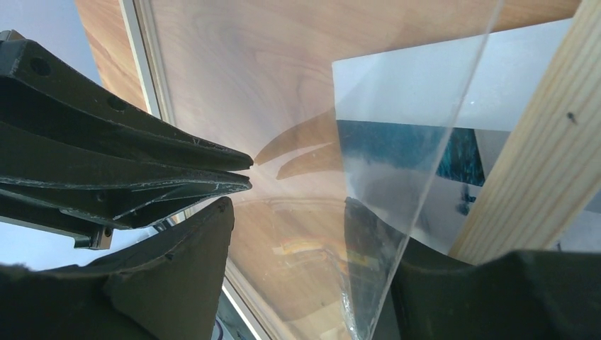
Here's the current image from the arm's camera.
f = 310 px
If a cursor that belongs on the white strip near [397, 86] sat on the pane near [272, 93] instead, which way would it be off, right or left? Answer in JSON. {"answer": "left"}
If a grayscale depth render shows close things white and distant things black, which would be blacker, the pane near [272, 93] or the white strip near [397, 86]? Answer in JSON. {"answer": "the pane"}
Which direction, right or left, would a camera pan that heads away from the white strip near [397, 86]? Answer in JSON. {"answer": "left"}
